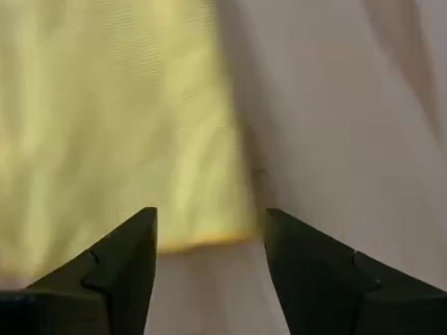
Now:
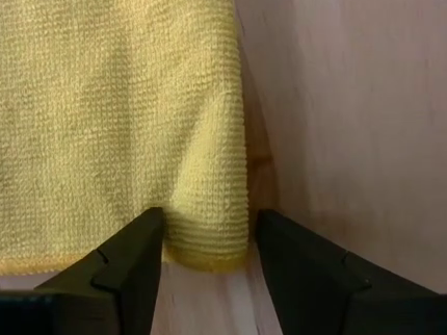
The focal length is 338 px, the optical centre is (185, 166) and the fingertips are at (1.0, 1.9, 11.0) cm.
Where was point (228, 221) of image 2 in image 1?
[235, 206]
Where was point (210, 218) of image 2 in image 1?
[223, 206]
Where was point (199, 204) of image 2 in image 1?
[214, 196]
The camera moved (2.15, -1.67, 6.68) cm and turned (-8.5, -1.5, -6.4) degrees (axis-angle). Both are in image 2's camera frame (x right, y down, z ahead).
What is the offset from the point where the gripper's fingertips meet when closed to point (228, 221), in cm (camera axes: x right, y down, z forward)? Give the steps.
Match in image 1: (235, 206)
Lens distortion: small
Without the rotation = (235, 206) rotated by (8.5, 1.5, 6.4) degrees = (242, 162)
Parallax in y = 162 − 221 = -59 px
Pixels from centre = 162 − 166 = -4 px
Depth = (focal length × move down − pixels from centre × move ahead) ÷ parallax = (338 × (-1.67) − (-4) × 6.68) ÷ (-59) = (-564.46 − (-26.72)) ÷ (-59) = -537.74 ÷ (-59) = 9.1 cm
Right of the camera = (x − centre x) × depth ÷ focal length = (228 − 185) × 9.1 ÷ 338 = 1.2 cm
Down from the camera = (y − centre y) × depth ÷ focal length = (221 − 166) × 9.1 ÷ 338 = 1.5 cm
Offset = (right, down, depth) − fingertips = (1.2, 1.5, 9.1) − (1.0, 1.9, 11.0) = (0.2, -0.4, -1.9) cm
Is that point where the fingertips would close? maybe
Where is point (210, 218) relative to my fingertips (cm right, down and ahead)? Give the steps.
Match in image 1: (223, 206)
Lens distortion: small
Without the rotation = (223, 206) rotated by (8.5, 1.5, 6.4) degrees = (230, 160)
Parallax in y = 160 − 218 = -58 px
Pixels from centre = 160 − 166 = -6 px
Depth = (focal length × move down − pixels from centre × move ahead) ÷ parallax = (338 × (-1.67) − (-6) × 6.68) ÷ (-58) = (-564.46 − (-40.08)) ÷ (-58) = -524.38 ÷ (-58) = 9.0 cm
Right of the camera = (x − centre x) × depth ÷ focal length = (210 − 185) × 9.0 ÷ 338 = 0.7 cm
Down from the camera = (y − centre y) × depth ÷ focal length = (218 − 166) × 9.0 ÷ 338 = 1.4 cm
Offset = (right, down, depth) − fingertips = (0.7, 1.4, 9.0) − (1.0, 1.9, 11.0) = (-0.3, -0.5, -2.0) cm
Is that point where the fingertips would close? maybe
